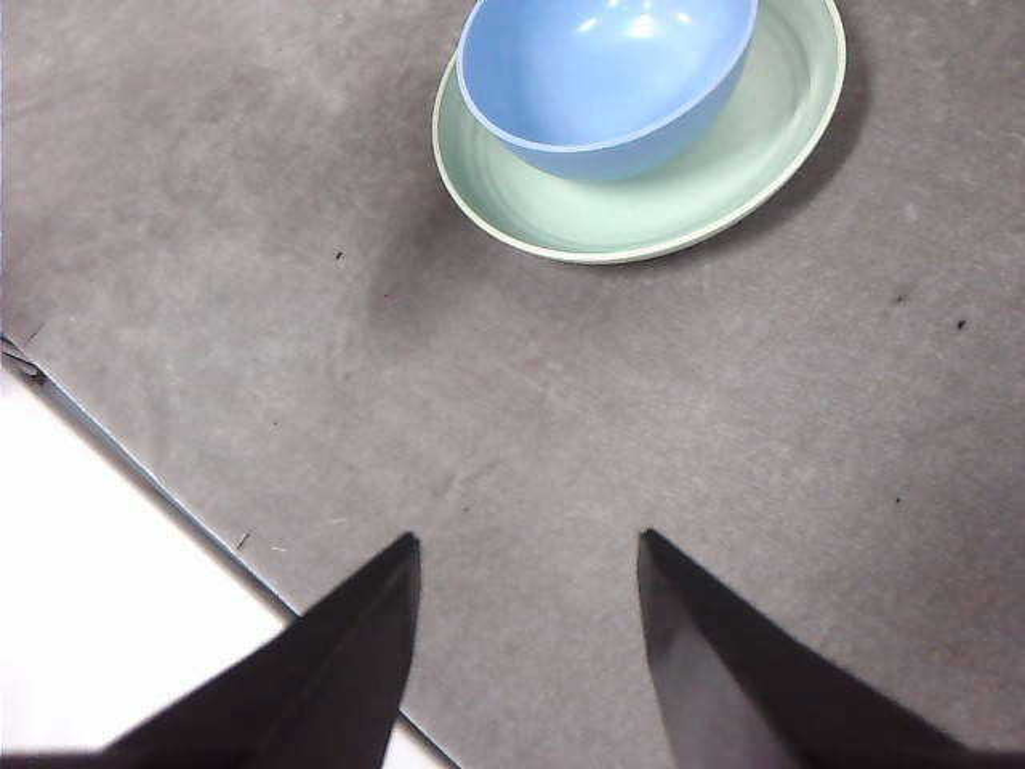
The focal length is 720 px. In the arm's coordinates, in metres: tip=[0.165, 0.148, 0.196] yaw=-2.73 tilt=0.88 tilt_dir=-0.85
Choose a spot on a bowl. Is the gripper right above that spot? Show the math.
Bowl: pixel (601, 80)
Where the gripper would land: (685, 656)
Error right in the picture ~ -0.013 m
Error up in the picture ~ 0.277 m
Picture right, in the arm's axes = (cos(yaw), sin(yaw)) = (cos(-2.73), sin(-2.73)) = (-0.916, -0.400)
Picture up, in the arm's axes = (-sin(yaw), cos(yaw)) = (0.400, -0.916)
Move = error right * picture right + error up * picture up = -0.013 * (-0.916, -0.400) + 0.277 * (0.400, -0.916) = (0.123, -0.249) m
New position = tip + move = (0.165, 0.148) + (0.123, -0.249) = (0.288, -0.101) m
Length of the move = sqrt(0.123**2 + (-0.249)**2) = 0.278 m
Lined up (within 0.02 m)? 0.278 >= 0.02, so no
